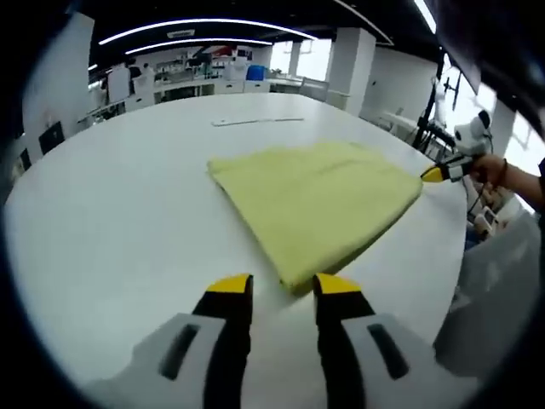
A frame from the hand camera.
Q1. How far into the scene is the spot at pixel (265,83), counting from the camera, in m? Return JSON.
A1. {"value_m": 2.163}

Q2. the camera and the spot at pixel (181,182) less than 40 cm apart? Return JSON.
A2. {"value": true}

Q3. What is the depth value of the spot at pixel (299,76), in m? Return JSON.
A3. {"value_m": 5.052}

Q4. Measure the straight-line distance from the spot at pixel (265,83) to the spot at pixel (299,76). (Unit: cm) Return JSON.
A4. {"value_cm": 396.5}

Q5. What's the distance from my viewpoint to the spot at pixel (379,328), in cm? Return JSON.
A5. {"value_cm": 5.3}

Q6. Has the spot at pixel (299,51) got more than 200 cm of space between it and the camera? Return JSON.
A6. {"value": true}

